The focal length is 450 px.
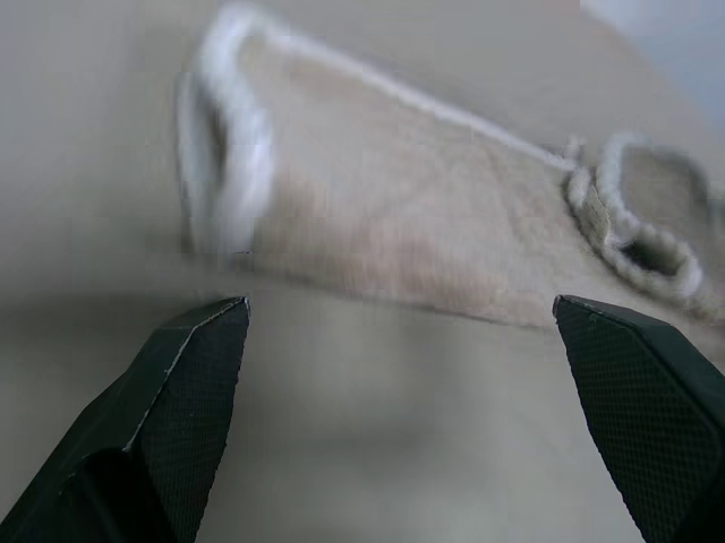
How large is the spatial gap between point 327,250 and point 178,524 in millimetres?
81

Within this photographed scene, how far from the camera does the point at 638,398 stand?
7.0 centimetres

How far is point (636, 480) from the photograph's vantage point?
7.1cm

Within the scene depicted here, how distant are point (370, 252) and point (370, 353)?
0.032 metres

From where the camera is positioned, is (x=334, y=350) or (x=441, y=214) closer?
(x=334, y=350)

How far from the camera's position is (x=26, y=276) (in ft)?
0.299

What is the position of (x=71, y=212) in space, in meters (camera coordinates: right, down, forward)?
(-0.068, -0.014, 0.103)

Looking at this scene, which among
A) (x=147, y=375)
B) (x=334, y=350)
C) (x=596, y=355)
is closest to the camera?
(x=147, y=375)

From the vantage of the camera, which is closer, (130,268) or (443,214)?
(130,268)

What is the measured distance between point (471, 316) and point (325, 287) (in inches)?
2.29

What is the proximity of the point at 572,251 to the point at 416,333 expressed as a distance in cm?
11.3

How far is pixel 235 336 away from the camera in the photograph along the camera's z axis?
0.090 meters

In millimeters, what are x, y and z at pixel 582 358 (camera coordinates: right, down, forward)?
(45, 17, 90)

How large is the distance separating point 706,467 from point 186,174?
0.123m

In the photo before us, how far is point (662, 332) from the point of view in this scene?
72 millimetres

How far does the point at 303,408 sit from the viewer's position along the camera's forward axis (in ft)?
0.349

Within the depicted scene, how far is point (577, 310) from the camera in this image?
0.303ft

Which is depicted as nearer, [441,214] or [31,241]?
[31,241]

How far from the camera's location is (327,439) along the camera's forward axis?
0.106 m

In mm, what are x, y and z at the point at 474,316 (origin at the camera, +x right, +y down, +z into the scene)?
(39, 15, 157)

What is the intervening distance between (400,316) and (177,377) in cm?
8.4

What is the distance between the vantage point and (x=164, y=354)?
6.6cm

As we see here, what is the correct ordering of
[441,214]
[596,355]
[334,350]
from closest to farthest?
[596,355] → [334,350] → [441,214]
